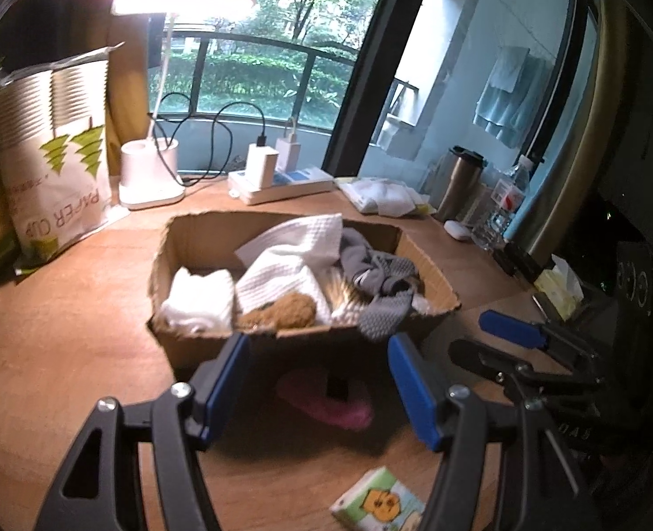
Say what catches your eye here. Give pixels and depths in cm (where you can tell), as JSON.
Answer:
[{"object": "folded white cloth", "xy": [200, 294], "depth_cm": 17.3}, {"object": "small tissue pack", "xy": [381, 515]}, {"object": "white waffle towel", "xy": [284, 268], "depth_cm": 25.3}, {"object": "paper-cup bag", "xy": [54, 184]}, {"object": "cardboard box", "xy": [187, 352], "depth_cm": 15.4}, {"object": "brown plush", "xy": [284, 312], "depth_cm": 17.9}]

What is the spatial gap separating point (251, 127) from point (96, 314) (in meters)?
1.881

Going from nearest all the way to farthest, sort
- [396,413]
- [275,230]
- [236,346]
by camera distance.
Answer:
1. [236,346]
2. [396,413]
3. [275,230]

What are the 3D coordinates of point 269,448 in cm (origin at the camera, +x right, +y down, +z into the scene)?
(-4.0, 13.1, 15.9)

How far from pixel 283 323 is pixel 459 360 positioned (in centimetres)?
11.6

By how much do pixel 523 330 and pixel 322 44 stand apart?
2.092 meters

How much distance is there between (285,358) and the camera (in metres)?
0.194

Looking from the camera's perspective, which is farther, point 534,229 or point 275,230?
point 534,229

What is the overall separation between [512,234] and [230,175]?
1.024m

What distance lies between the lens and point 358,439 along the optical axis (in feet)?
0.597

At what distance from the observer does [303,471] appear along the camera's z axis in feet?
0.497

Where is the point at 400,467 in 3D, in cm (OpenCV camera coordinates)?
(6.2, 16.3, 16.9)

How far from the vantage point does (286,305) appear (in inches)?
7.37

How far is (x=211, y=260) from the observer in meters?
0.257

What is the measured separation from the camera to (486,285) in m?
0.421

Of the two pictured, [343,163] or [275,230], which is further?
[343,163]

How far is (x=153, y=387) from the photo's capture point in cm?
16.0

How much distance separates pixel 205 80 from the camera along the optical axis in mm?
1384
